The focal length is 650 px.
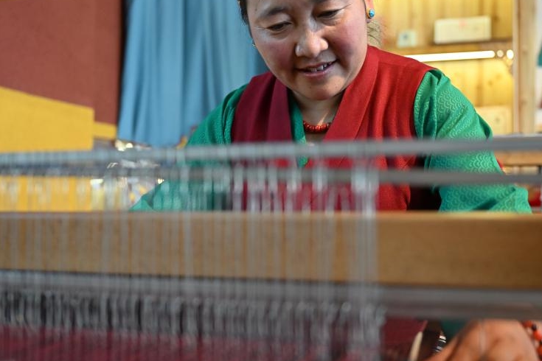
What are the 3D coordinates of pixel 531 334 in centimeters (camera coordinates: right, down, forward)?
(26, 15, 65)

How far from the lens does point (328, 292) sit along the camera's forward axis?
50 cm

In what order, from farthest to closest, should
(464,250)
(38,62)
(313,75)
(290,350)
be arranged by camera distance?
(38,62), (313,75), (290,350), (464,250)

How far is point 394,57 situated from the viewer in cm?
109

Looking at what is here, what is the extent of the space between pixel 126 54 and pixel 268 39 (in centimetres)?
252

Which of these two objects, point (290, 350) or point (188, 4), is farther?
point (188, 4)

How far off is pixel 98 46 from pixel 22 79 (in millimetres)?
682

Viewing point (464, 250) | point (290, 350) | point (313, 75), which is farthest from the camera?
point (313, 75)

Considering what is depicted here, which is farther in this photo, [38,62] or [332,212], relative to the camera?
[38,62]

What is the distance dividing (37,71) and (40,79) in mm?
37

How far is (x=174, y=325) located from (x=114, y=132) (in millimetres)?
2859

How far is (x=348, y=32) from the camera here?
969 mm

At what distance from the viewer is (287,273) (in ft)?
1.72

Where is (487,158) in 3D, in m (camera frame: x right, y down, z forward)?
(0.30, -0.03, 0.90)

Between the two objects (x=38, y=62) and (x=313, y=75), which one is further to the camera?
(x=38, y=62)

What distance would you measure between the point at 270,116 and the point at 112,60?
2.42 meters

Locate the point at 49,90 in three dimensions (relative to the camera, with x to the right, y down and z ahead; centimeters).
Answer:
(-92, -37, 274)

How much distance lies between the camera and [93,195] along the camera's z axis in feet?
3.01

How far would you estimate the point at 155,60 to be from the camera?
3411 mm

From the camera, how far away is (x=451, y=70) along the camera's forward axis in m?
3.40

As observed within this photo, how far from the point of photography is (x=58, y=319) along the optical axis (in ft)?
2.09

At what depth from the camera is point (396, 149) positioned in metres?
0.44

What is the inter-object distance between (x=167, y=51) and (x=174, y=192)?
260 centimetres
